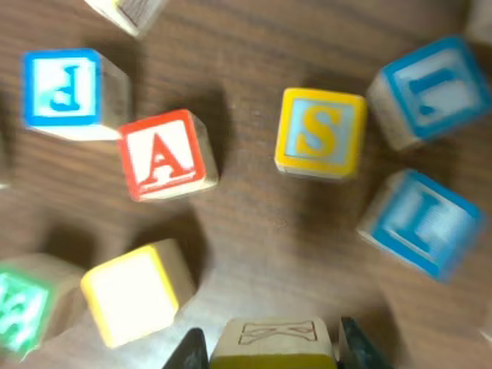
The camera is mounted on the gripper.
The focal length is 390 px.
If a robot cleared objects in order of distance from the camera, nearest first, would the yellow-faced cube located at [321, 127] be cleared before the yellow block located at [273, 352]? No.
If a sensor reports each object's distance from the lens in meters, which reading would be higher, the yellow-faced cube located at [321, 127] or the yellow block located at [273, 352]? The yellow-faced cube.
